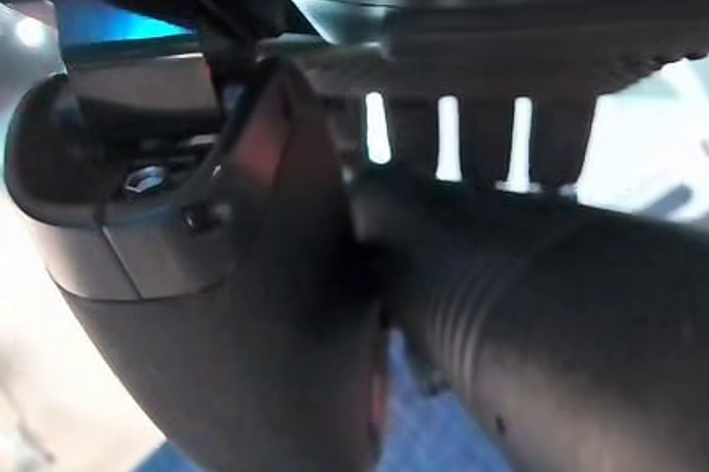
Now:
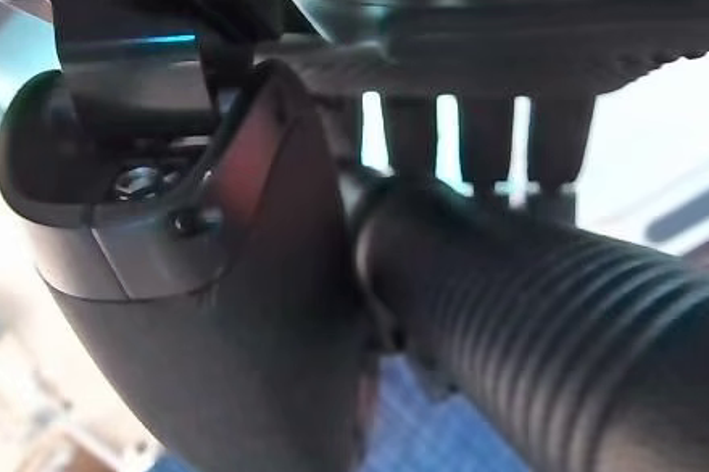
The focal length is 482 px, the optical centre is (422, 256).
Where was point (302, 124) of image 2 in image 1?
on the gripper
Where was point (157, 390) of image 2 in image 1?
on the gripper
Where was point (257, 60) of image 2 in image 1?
on the gripper
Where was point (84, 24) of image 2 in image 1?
on the gripper
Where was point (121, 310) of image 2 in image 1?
on the gripper
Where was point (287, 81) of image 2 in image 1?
on the gripper
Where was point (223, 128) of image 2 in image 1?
on the gripper
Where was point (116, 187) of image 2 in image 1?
on the gripper
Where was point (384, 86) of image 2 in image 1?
on the gripper
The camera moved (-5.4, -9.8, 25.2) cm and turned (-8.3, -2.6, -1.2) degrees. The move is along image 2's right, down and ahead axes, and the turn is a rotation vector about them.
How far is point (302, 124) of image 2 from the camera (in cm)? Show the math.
Match in image 1: it moves with the camera, so can't triangulate
Estimated depth ≈ 6.6 cm
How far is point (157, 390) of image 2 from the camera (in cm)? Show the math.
Match in image 1: it moves with the camera, so can't triangulate
Estimated depth ≈ 6.2 cm
